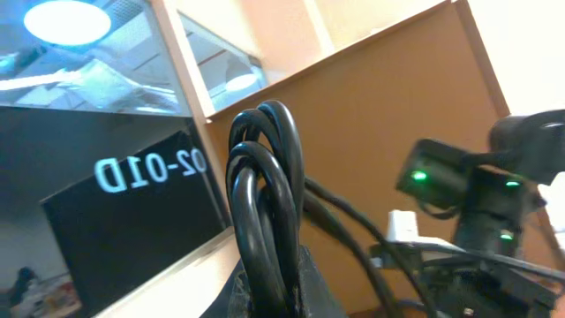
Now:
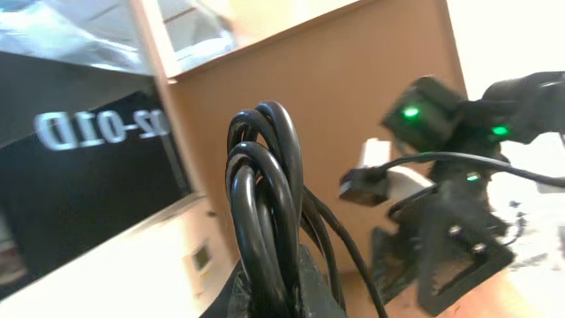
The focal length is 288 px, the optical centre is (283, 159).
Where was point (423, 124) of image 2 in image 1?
moved
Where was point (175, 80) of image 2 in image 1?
[210, 120]
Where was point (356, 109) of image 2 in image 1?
[388, 135]
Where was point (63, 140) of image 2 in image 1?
[115, 183]
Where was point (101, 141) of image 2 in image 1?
[148, 181]
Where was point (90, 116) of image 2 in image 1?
[137, 159]
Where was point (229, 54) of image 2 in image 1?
[259, 92]
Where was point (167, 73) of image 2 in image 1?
[203, 113]
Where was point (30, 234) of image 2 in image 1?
[89, 272]
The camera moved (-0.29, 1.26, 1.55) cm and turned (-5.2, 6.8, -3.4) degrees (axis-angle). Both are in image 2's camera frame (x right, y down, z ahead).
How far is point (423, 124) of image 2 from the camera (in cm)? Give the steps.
Same point in image 1: it moved, so can't triangulate
Estimated depth ≈ 30.4 cm
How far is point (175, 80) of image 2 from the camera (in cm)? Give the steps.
Same point in image 1: (210, 120)
Lens distortion: small
With the camera's turn undone = (210, 120) rotated by (5.2, -6.8, 3.4) degrees = (174, 85)
Parallax in y = 85 - 80 = 5 px, too small to triangulate
Estimated depth ≈ 97.8 cm
